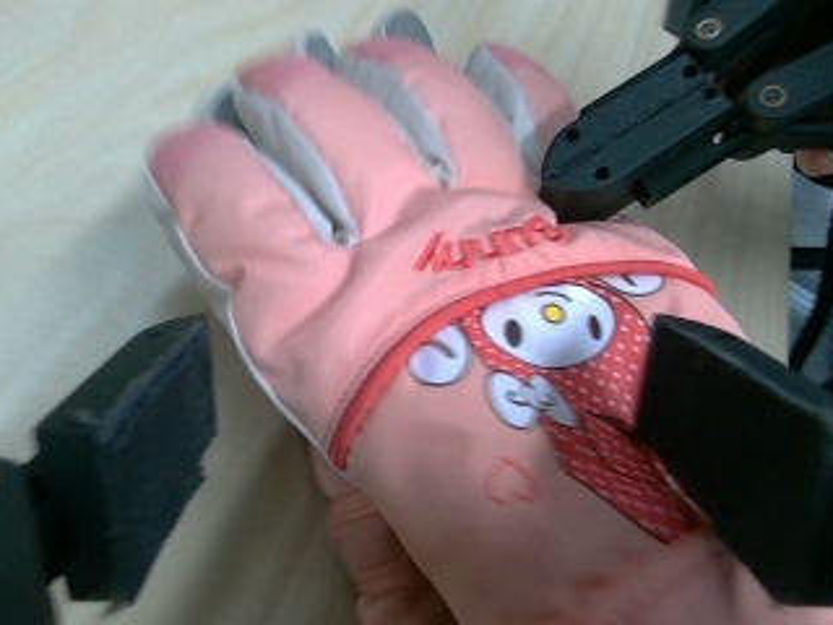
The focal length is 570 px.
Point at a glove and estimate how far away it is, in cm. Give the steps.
Pixel: (436, 319)
Edges: (322, 454), (694, 268)
Span in pixels = sqrt((694 - 322)^2 + (454 - 268)^2) = 416 px
Real span: about 7.5 cm
Distance = focal length * real span / span in pixels = 570 * 7.5 / 416 = 10.3 cm
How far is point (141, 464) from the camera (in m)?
0.068
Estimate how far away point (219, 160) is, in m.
0.115
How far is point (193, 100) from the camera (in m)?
0.191
